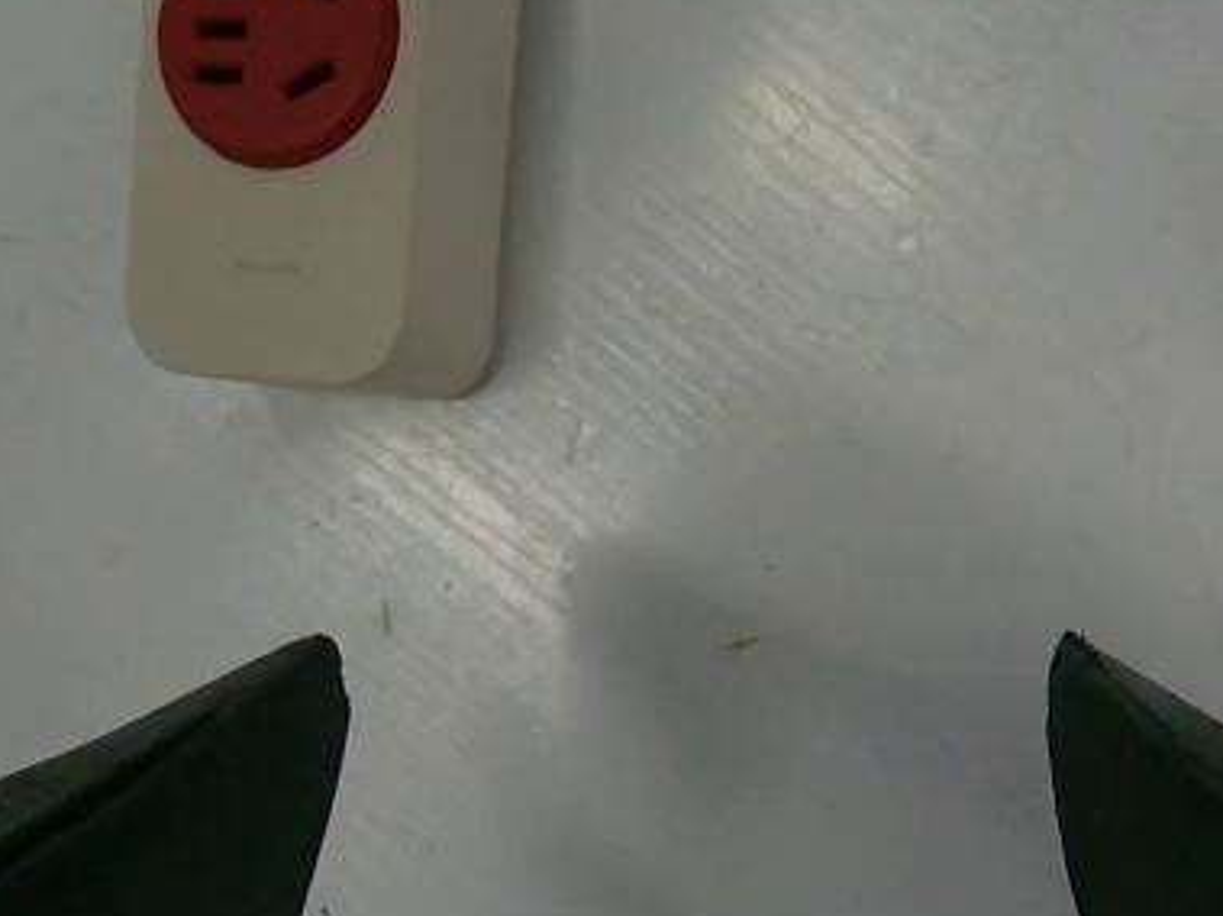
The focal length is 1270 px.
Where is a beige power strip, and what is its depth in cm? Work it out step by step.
Position in the image: (330, 40)
Edges: (145, 48), (512, 77)
Size in pixels = √((512 - 145)² + (77 - 48)²) = 368 px
True size ≈ 5.1 cm
Distance = focal length × true size / size in pixels = 1270 × 5.1 / 368 = 17.6 cm
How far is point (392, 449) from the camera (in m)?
0.208
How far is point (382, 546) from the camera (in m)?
0.209
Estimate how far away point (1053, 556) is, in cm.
19.5
